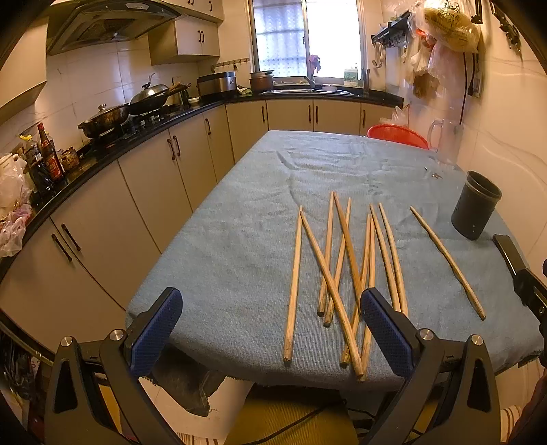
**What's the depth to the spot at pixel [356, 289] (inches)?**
8.3 in.

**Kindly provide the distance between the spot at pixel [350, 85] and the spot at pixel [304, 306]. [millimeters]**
2152 mm.

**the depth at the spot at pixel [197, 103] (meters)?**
1.507 m.

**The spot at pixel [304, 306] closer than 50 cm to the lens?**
Yes.

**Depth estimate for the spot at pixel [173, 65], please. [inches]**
53.8 in.

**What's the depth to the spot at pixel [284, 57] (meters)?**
1.641 m.

